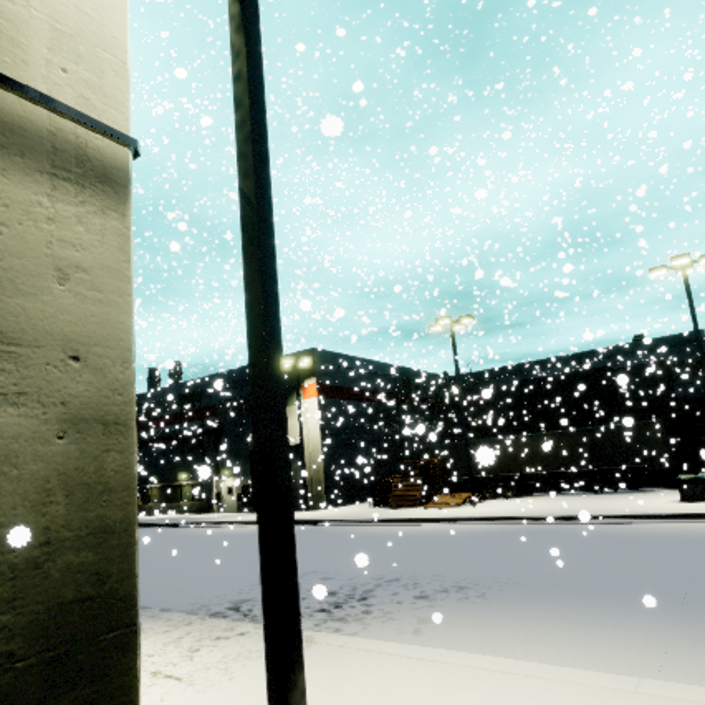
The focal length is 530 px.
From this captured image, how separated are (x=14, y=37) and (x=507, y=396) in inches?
1657

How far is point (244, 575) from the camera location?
14576 millimetres

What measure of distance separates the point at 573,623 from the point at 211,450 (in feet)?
119

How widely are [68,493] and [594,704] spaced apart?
511cm

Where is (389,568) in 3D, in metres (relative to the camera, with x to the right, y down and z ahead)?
(0.95, 5.77, 13.91)

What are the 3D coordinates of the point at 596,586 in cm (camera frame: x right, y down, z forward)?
(478, 464, 1047)

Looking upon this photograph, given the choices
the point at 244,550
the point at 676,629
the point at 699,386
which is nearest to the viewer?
the point at 676,629

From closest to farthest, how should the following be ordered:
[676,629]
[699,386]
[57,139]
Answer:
[57,139]
[676,629]
[699,386]

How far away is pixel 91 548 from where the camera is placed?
307 cm

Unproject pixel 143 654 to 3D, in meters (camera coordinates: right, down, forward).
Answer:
(-3.07, 4.42, 7.43)

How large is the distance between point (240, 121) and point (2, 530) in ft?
10.3

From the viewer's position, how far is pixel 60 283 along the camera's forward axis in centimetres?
326

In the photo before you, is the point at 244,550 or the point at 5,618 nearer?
the point at 5,618

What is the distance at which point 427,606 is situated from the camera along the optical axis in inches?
390

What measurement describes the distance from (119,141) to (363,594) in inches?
400

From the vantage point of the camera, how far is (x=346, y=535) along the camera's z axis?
21.8 m

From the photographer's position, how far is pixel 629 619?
8.28 meters

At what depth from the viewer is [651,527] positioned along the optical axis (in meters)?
17.6

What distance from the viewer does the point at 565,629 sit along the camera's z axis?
8.02m

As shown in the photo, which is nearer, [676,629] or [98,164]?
[98,164]

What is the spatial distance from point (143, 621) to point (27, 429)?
802 centimetres

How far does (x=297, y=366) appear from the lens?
3514cm

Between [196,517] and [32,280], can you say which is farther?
[196,517]
